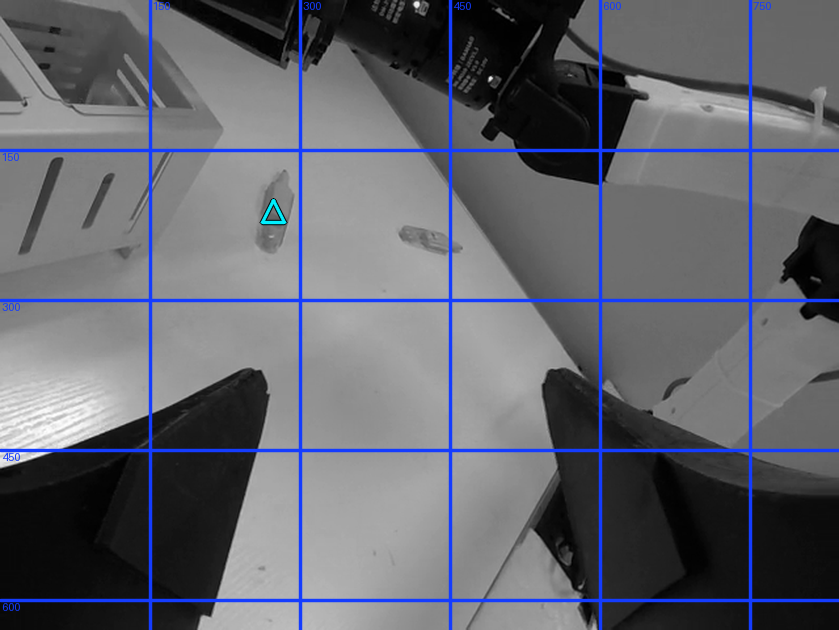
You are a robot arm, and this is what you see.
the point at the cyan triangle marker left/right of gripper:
Left
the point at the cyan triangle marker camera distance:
48.1 cm
